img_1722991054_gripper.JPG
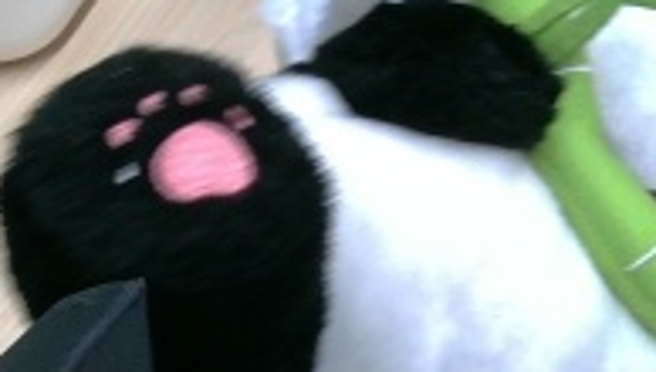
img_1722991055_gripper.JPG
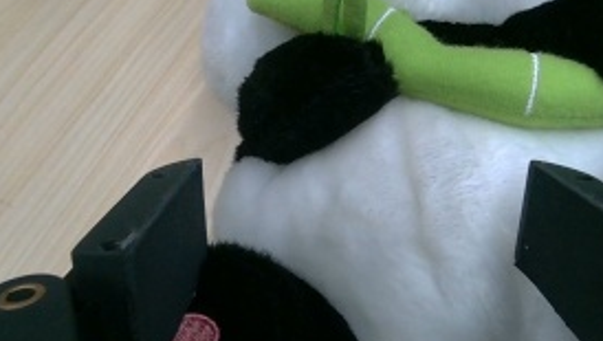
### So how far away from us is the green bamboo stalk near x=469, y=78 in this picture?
Approximately 12.2 centimeters

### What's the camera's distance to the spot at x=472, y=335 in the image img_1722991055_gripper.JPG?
Approximately 11.4 centimeters

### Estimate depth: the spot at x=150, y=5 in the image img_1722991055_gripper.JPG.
Approximately 28.9 centimeters

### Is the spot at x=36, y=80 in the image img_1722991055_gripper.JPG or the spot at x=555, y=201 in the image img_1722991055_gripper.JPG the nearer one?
The spot at x=555, y=201 in the image img_1722991055_gripper.JPG

